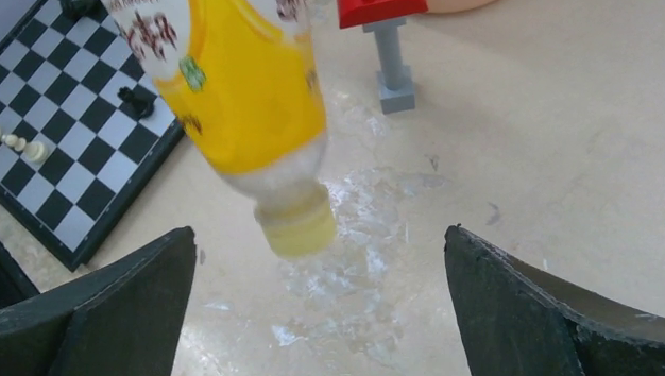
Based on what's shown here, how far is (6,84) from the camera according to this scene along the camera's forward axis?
1.808 ft

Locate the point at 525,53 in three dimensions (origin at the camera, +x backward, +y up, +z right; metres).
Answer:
(-0.440, 0.128, 0.183)

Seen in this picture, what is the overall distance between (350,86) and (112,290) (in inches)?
15.84

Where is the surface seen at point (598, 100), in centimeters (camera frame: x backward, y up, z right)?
(-41.0, 7.8, 23.6)

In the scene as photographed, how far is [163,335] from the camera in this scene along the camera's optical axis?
0.392 ft

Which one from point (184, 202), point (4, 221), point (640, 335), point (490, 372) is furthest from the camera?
point (4, 221)

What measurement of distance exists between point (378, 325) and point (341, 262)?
0.062 m

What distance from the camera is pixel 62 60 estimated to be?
0.543m

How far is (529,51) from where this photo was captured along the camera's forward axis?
17.33 inches

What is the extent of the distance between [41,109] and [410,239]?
0.444 m

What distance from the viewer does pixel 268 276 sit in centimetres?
42.4

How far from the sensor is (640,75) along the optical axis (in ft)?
1.345

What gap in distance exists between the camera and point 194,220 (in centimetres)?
45.8

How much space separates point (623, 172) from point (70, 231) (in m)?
0.518

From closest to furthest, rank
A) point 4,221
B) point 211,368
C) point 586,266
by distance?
point 586,266, point 211,368, point 4,221

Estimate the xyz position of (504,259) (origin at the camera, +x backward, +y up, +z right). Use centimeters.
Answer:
(-11.0, -1.7, 4.0)

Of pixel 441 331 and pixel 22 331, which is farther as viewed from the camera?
pixel 441 331

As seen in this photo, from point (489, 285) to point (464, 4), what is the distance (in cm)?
40.5

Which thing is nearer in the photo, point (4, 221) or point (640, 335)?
point (640, 335)

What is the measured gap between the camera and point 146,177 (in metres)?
0.468

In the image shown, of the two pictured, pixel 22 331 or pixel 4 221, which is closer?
pixel 22 331

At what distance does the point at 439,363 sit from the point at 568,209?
0.545 feet

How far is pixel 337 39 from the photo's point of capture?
1.612 feet
